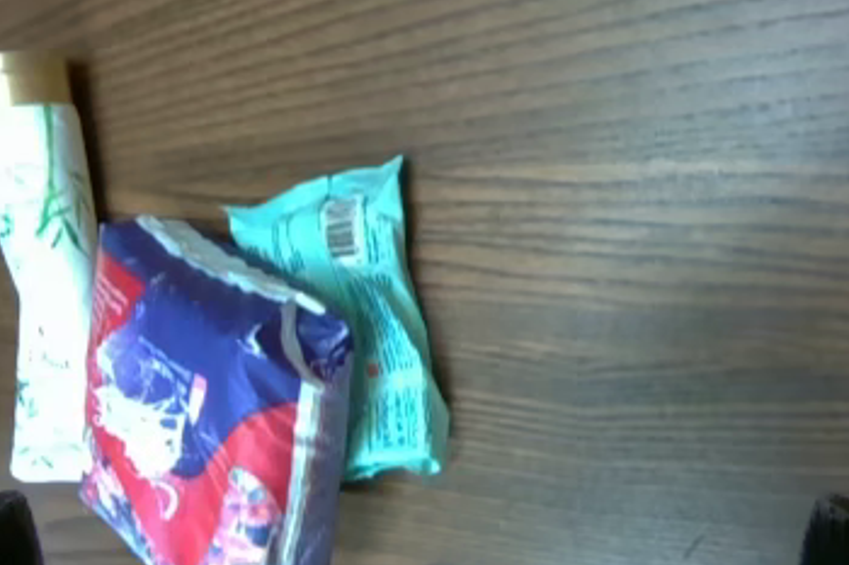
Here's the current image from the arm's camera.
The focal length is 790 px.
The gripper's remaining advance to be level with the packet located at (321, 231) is 21.3 cm.
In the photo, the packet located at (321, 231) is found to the left of the gripper.
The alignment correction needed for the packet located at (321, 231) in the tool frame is 3.8 cm left and 5.2 cm down.
